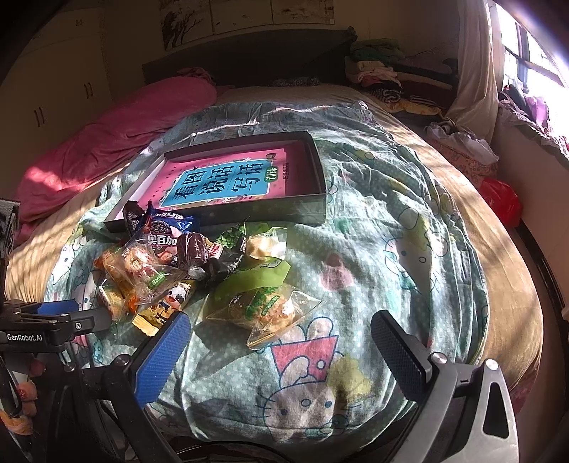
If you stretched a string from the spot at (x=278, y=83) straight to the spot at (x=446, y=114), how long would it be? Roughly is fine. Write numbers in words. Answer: One hundred thirty-six centimetres.
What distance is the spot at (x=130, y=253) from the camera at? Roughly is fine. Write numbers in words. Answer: Seventeen centimetres.
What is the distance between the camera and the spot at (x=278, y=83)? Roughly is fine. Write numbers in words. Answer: One hundred forty-three centimetres.
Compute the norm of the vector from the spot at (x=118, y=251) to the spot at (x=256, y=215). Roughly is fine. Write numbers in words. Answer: Seventeen centimetres.
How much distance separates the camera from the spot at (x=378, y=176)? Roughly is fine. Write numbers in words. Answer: Twenty-eight centimetres.
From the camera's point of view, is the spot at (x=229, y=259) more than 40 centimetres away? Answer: No.
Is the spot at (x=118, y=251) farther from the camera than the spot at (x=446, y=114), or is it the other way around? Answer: The spot at (x=446, y=114).
